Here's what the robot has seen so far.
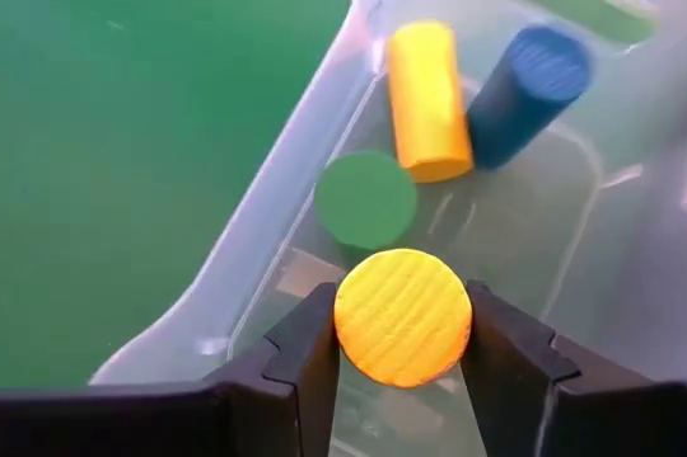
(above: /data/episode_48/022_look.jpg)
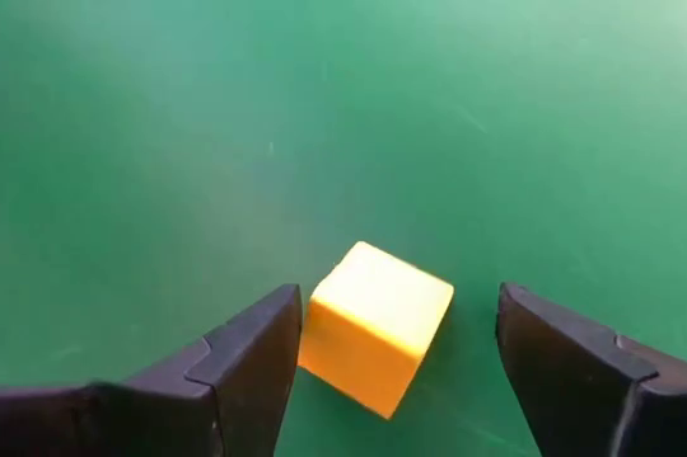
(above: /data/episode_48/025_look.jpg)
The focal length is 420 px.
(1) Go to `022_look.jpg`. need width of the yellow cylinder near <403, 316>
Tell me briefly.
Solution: The real width of the yellow cylinder near <403, 316> is roughly 2.9cm.
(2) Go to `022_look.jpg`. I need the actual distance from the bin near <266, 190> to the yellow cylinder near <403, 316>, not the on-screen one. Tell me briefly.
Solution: The distance from the bin near <266, 190> to the yellow cylinder near <403, 316> is 12.3cm.
